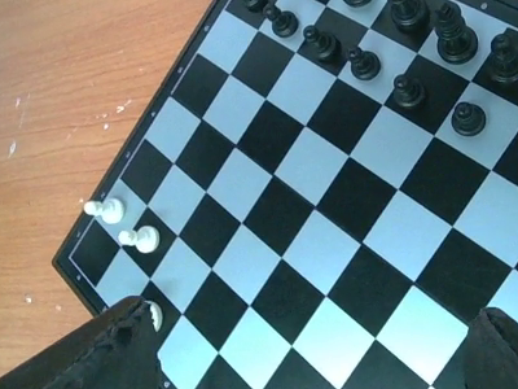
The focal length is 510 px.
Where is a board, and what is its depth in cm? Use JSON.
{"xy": [339, 231], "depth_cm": 25.8}
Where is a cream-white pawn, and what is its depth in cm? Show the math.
Location: (144, 237)
Opposite edges: (119, 239), (158, 239)
Size in the image = 158 - 119 = 39 px
True size ≈ 2.3 cm
Depth = focal length * true size / size in the image = 510 * 2.3 / 39 = 30.1 cm
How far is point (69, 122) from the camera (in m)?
0.38
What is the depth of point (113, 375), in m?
0.07
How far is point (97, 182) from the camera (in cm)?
35.8
